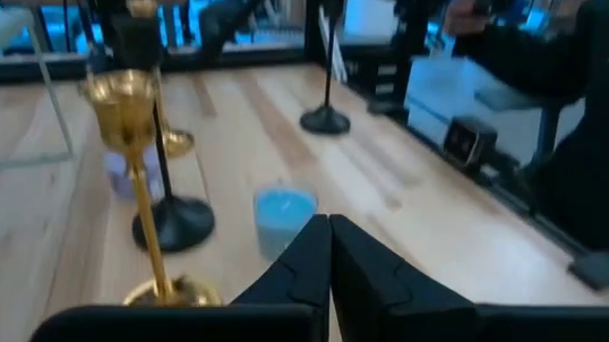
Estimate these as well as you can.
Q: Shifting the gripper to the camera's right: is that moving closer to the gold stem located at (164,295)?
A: No
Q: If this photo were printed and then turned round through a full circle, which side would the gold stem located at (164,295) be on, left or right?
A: Left
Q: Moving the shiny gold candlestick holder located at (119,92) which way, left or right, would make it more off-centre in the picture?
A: Left
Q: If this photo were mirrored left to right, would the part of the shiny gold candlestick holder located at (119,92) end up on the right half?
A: Yes
